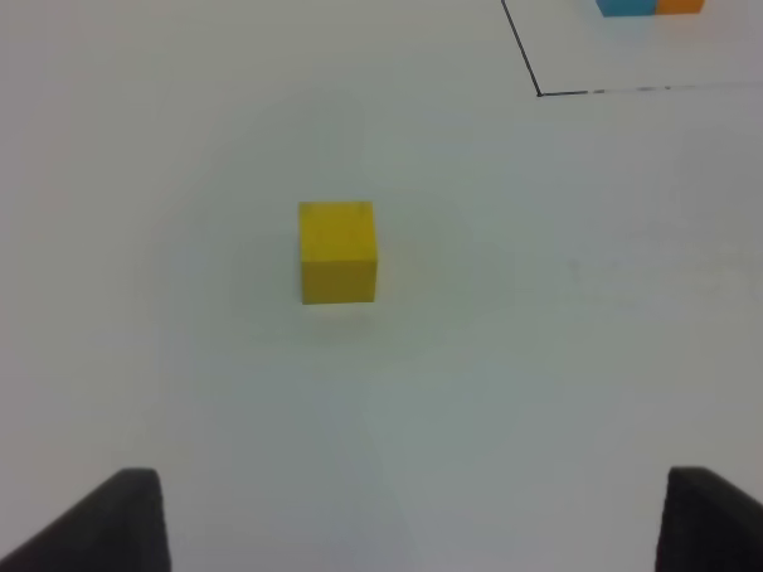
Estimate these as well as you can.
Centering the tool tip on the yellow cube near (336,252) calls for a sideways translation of 3.3 centimeters left.
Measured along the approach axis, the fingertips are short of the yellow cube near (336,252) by 25.7 centimeters.
